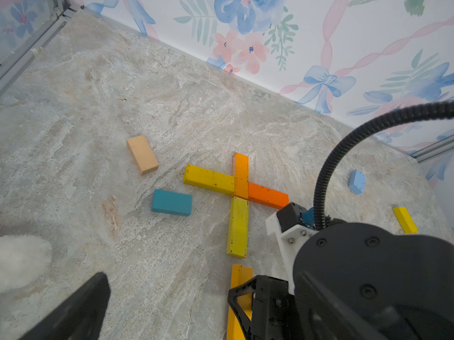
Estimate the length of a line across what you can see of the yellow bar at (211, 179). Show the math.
Real size: about 9.0 cm
Edges: (184, 173), (234, 185)
Size in pixels = sqrt((234 - 184)^2 + (185 - 173)^2) = 51 px
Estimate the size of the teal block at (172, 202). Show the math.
Real size: about 5.8 cm
Edges: (153, 200), (191, 205)
Size in pixels = sqrt((191 - 153)^2 + (205 - 200)^2) = 38 px
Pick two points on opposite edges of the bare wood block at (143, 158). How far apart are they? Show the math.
Real size: about 6.2 cm
Edges: (134, 137), (150, 172)
Size in pixels = sqrt((150 - 134)^2 + (172 - 137)^2) = 38 px
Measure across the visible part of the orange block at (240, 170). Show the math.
Real size: about 8.3 cm
Edges: (239, 197), (241, 154)
Size in pixels = sqrt((241 - 239)^2 + (197 - 154)^2) = 43 px
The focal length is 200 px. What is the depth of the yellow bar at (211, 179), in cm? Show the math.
Distance from the camera = focal length * real size / size in pixels = 200 * 9.0 / 51 = 35.3 cm
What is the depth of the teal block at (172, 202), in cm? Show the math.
Distance from the camera = focal length * real size / size in pixels = 200 * 5.8 / 38 = 30.5 cm
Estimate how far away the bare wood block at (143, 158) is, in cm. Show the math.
Distance from the camera = focal length * real size / size in pixels = 200 * 6.2 / 38 = 32.6 cm
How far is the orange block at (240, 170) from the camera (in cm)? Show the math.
Distance from the camera = focal length * real size / size in pixels = 200 * 8.3 / 43 = 38.6 cm
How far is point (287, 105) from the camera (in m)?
0.541
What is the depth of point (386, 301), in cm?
8.3
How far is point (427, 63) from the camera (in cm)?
47.7
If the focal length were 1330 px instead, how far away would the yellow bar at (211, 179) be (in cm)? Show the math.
Distance from the camera = focal length * real size / size in pixels = 1330 * 9.0 / 51 = 234.7 cm
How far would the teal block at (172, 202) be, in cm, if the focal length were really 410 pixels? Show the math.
Distance from the camera = focal length * real size / size in pixels = 410 * 5.8 / 38 = 62.6 cm
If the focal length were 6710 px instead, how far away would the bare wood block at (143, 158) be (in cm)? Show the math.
Distance from the camera = focal length * real size / size in pixels = 6710 * 6.2 / 38 = 1094.8 cm
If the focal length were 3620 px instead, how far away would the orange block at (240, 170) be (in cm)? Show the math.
Distance from the camera = focal length * real size / size in pixels = 3620 * 8.3 / 43 = 698.7 cm
